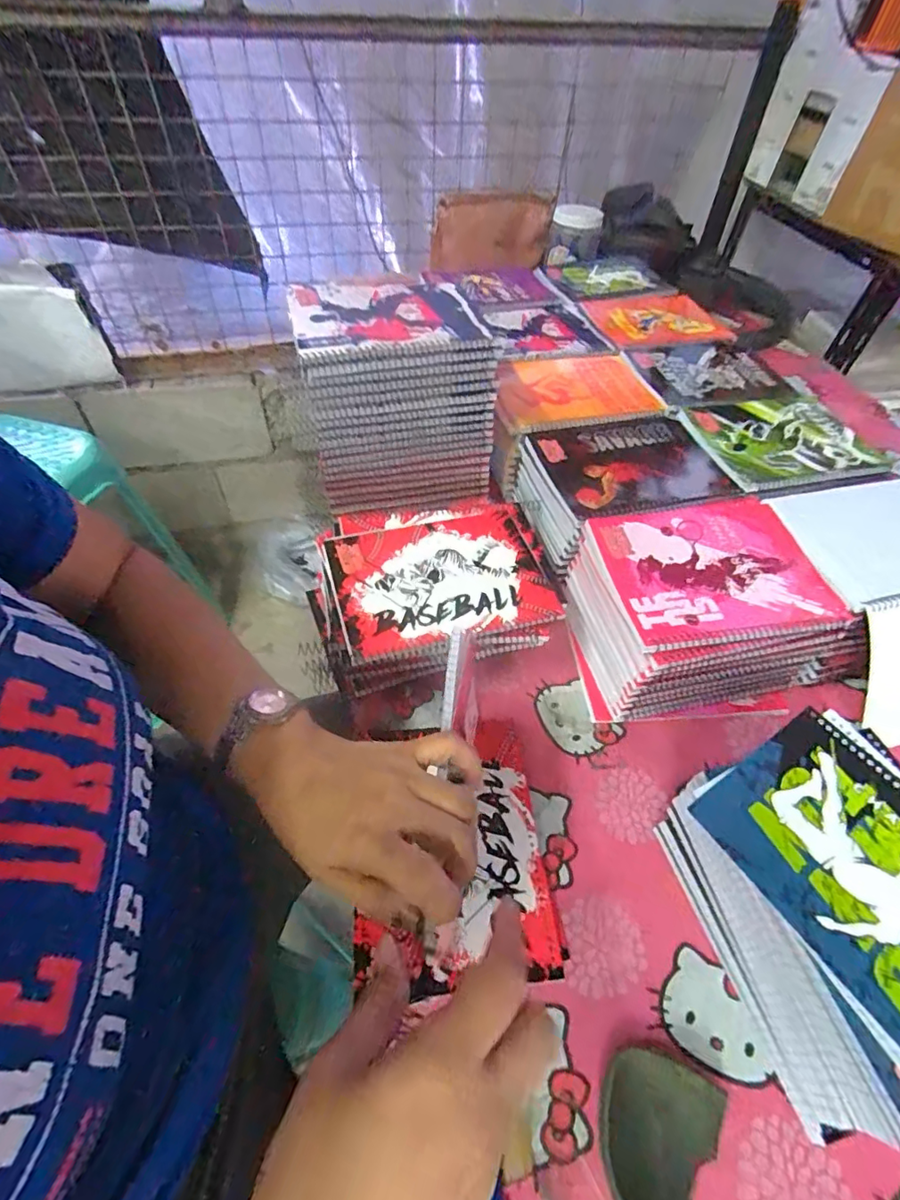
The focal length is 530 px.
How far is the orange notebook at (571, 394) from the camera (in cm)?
70.0
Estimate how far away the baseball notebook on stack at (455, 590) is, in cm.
51.5
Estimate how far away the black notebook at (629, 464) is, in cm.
60.4
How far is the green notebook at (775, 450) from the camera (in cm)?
63.2
